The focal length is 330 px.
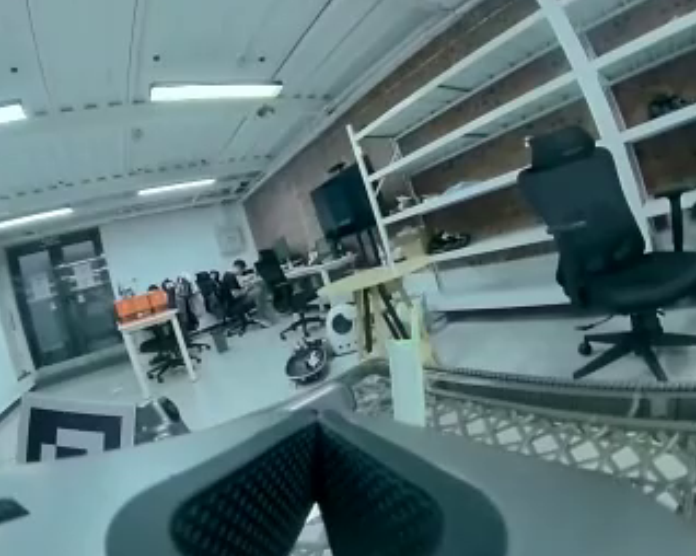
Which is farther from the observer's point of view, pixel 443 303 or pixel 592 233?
pixel 443 303

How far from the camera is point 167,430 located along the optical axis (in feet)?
0.54

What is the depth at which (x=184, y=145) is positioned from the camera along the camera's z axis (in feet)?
11.04

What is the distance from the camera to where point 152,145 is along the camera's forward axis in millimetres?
3077

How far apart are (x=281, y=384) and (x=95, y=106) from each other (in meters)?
2.80

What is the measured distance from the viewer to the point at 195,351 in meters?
3.84

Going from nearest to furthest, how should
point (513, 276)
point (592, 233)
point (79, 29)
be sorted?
point (592, 233) → point (79, 29) → point (513, 276)

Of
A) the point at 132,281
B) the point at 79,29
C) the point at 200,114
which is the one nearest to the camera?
the point at 79,29

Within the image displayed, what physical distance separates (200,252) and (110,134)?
2.12m

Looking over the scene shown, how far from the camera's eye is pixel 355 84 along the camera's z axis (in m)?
3.10

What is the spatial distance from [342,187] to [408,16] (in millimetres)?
1712

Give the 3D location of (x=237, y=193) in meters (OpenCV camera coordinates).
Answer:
(-1.627, -1.227, 4.562)

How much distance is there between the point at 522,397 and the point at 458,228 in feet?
8.20

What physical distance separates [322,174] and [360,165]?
124.4 cm

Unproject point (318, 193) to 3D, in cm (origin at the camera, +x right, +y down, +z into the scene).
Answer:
(-32.1, -92.3, 351.1)

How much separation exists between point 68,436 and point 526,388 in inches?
15.77

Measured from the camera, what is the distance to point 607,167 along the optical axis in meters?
1.20

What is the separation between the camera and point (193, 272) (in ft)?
14.38

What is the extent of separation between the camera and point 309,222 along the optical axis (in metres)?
4.27

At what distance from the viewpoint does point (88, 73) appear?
1718 millimetres

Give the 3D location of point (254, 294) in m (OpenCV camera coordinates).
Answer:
(-1.275, 0.240, 4.428)
